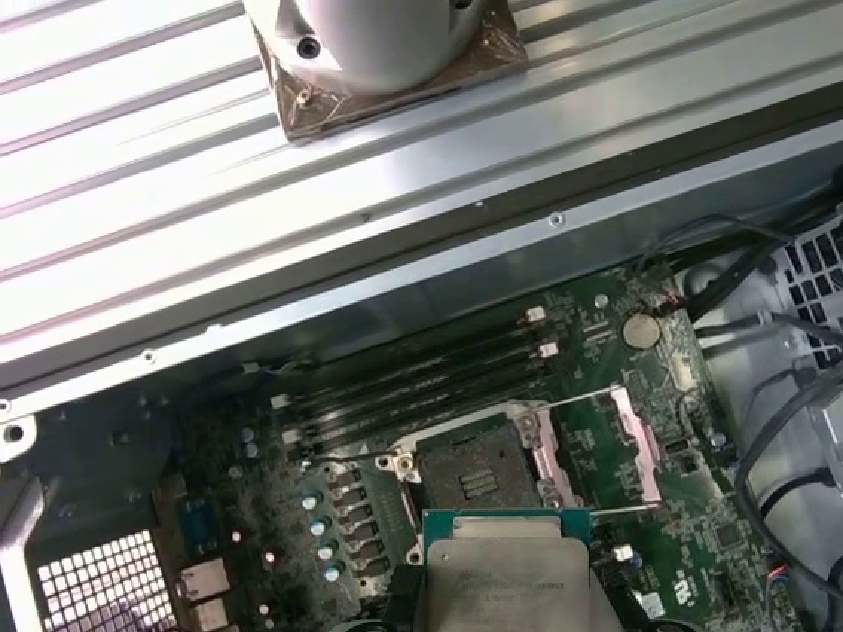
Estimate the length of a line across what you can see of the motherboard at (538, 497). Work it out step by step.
Actual span ≈ 30.2 cm
Edges: (184, 593), (731, 445)
Apparent span = √((731 − 184)² + (593 − 445)²) = 567 px
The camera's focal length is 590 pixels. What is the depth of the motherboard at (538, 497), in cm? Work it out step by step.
Depth = focal length × actual span ÷ apparent span = 590 × 30.2 ÷ 567 = 31.4 cm
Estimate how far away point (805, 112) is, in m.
0.189
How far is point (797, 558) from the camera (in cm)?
33.6
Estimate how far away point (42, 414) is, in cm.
19.3
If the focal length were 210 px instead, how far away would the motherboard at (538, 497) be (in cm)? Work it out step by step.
Depth = focal length × actual span ÷ apparent span = 210 × 30.2 ÷ 567 = 11.2 cm
